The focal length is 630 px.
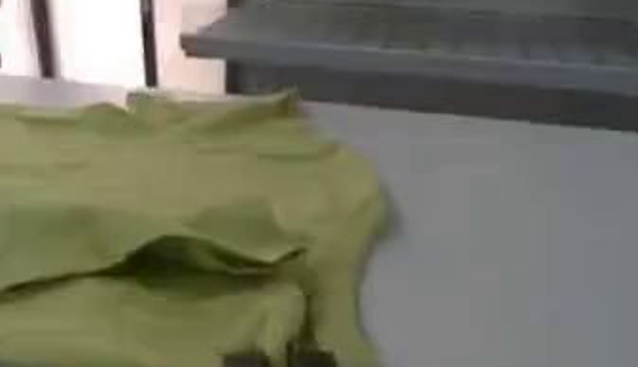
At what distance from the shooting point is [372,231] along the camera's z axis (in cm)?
33.7

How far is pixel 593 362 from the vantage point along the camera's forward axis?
0.256 m

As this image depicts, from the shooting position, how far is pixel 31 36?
183.9cm

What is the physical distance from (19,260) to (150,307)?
72mm

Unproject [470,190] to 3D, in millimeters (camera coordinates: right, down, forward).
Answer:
(94, 5, 406)

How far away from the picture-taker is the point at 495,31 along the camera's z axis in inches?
47.33

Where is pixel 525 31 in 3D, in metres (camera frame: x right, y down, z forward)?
(0.376, -0.277, 1.211)

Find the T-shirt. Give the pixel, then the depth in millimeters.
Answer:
(29,210), 299 millimeters

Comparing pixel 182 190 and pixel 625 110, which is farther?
pixel 625 110

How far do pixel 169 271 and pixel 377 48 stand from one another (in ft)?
2.733

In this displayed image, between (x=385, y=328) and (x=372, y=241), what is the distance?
7.6cm

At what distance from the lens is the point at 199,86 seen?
1.582 meters

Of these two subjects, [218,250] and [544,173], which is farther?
[544,173]

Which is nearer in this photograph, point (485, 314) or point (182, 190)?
point (485, 314)

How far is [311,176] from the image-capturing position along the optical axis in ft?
1.351

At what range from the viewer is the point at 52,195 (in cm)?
36.7

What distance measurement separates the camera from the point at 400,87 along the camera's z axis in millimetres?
1412

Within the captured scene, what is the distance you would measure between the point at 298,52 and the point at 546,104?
591mm
